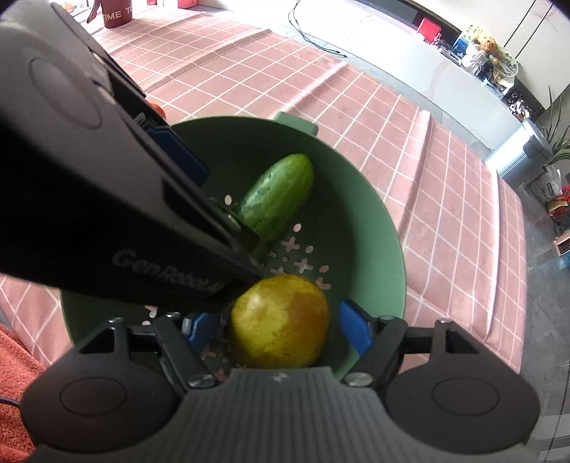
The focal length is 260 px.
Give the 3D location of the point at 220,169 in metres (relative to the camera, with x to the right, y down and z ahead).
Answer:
(-0.045, -0.053, 0.191)

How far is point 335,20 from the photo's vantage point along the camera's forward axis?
1.111 m

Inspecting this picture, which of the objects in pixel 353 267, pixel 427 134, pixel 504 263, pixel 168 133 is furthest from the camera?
pixel 427 134

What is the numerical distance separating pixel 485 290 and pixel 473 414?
0.298m

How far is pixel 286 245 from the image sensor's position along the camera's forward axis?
0.212 metres

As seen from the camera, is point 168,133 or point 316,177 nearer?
point 168,133

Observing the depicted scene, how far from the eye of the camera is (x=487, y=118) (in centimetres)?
107.1

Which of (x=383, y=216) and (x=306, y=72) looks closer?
(x=383, y=216)

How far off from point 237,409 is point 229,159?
0.562 feet

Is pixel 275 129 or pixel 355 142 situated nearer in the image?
pixel 275 129

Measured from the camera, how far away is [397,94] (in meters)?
0.378

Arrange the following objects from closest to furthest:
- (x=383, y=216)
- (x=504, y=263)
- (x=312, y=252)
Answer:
(x=383, y=216) → (x=312, y=252) → (x=504, y=263)

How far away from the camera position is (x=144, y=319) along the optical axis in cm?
15.5

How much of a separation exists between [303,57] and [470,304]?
0.431 meters

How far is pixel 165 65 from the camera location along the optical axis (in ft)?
0.983

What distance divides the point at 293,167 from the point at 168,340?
133 millimetres

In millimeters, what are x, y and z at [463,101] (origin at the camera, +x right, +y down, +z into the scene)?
(1034, -783, 1098)

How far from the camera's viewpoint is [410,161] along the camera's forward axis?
0.303 meters

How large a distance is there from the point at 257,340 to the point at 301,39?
1624 mm

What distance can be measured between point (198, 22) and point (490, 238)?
634 millimetres

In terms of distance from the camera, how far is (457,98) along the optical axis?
1.109 metres

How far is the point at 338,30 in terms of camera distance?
1.158 meters

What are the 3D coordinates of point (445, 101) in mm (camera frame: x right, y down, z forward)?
(951, -797, 1171)
